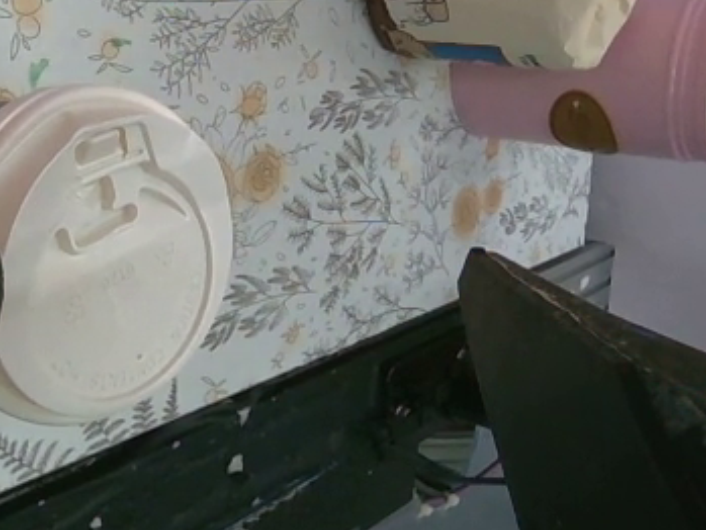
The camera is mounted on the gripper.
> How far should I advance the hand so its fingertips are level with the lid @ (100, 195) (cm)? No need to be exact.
4cm
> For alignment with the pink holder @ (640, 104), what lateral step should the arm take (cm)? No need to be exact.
23cm to the right
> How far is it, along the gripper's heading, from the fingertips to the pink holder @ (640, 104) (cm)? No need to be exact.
24cm
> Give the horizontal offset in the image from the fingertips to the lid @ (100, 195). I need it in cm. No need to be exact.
3cm to the left
